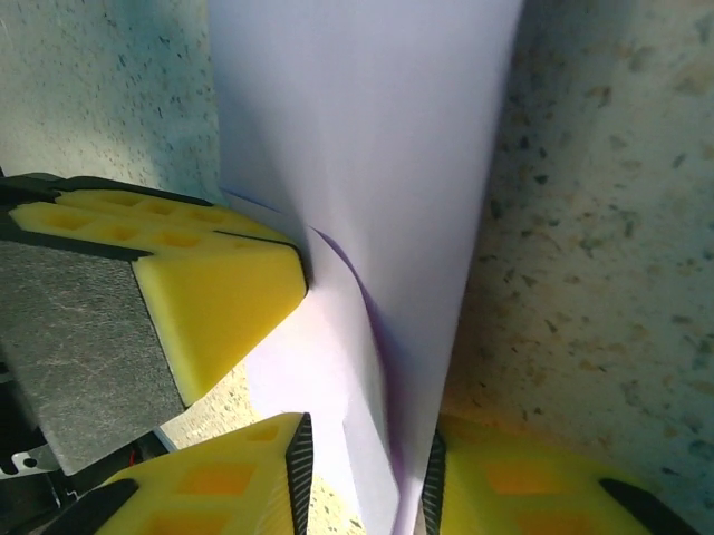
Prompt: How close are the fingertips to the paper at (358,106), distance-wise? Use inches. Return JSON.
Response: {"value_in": 2.6}

